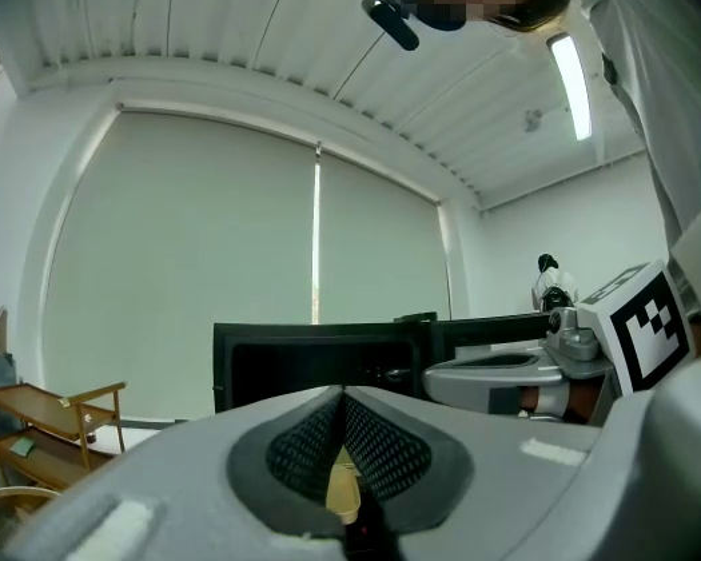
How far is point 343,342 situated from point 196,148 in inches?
64.87

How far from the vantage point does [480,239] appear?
2.72m

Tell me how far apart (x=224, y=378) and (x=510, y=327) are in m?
0.47

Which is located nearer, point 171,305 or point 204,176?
point 171,305

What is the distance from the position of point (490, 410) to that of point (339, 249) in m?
1.50

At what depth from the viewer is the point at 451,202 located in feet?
8.05

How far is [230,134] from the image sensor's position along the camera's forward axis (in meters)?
1.20

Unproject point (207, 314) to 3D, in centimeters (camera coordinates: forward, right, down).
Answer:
(97.6, -80.8, 18.8)

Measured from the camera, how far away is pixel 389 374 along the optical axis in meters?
0.37

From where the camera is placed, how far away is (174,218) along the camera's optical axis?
0.94 metres

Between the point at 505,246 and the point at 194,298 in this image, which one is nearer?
the point at 194,298

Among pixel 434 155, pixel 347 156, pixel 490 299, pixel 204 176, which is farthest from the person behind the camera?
pixel 490 299

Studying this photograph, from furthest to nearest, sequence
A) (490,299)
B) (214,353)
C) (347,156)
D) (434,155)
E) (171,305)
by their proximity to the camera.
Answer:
1. (490,299)
2. (434,155)
3. (347,156)
4. (171,305)
5. (214,353)

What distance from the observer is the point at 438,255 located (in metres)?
2.37

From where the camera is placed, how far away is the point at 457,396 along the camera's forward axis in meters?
0.12

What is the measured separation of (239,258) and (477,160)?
2854 millimetres

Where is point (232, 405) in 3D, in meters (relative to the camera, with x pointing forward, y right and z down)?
(0.270, -0.195, 0.209)

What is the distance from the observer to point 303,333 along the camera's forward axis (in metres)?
0.32

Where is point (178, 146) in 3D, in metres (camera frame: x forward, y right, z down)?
(0.979, -1.170, -0.959)

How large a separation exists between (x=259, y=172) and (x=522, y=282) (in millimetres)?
3389

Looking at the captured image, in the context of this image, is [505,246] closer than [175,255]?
No

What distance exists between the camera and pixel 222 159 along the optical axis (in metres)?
1.15

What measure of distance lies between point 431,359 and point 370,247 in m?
1.51
